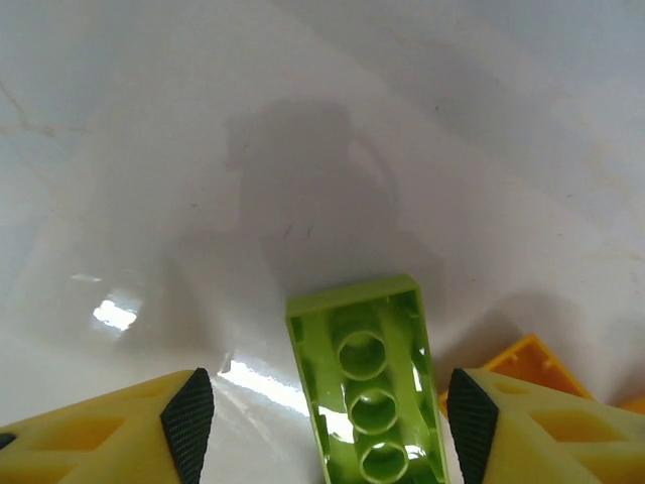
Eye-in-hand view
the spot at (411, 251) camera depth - 10.3 cm
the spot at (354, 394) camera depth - 9.8 cm
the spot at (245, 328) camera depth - 10.4 cm
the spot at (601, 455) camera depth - 5.6 cm
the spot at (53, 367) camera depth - 10.2 cm
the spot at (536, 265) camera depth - 10.6 cm
